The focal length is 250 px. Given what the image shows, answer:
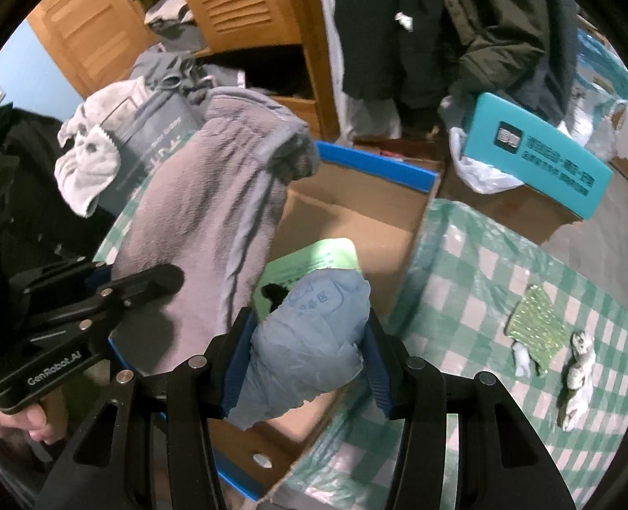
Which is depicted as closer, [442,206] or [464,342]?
[464,342]

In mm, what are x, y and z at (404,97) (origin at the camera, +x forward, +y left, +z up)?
(437, -193, 331)

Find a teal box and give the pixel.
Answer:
(534,154)

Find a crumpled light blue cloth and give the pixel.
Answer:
[313, 346]

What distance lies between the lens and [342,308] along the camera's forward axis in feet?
0.323

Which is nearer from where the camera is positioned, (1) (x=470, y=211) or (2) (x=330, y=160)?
(2) (x=330, y=160)

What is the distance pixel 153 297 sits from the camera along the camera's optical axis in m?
0.123

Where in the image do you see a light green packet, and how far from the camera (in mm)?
(313, 256), 310 mm

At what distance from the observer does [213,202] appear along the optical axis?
132 mm

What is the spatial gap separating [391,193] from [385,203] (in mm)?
23

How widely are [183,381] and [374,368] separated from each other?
0.217 ft

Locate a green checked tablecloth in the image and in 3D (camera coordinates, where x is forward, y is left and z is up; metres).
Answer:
(480,273), at (0.260, -0.203, -0.023)

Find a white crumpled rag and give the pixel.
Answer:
(581, 378)

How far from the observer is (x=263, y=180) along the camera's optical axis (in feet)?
0.455

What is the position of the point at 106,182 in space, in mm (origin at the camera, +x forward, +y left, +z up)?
(379, 432, 150)

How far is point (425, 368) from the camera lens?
0.072 metres

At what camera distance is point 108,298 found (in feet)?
0.312

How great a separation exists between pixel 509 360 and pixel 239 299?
30.9cm

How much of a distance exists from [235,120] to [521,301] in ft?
1.153

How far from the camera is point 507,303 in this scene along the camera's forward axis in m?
0.243

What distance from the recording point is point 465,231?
0.902 ft

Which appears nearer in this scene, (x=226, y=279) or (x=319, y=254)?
(x=226, y=279)
